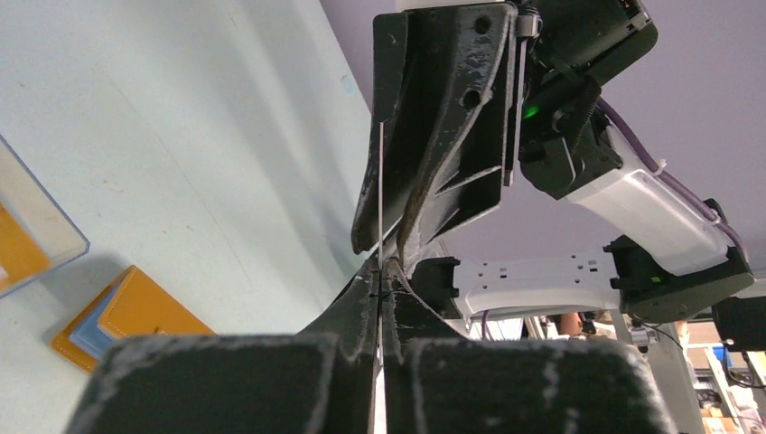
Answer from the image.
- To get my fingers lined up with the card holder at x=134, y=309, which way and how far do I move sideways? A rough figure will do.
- 195 mm to the left.
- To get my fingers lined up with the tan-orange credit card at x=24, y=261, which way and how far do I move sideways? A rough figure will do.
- 258 mm to the left.
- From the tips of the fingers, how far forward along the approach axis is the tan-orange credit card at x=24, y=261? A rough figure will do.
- Around 73 mm.
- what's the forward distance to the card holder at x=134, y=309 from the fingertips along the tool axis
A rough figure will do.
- Around 58 mm.
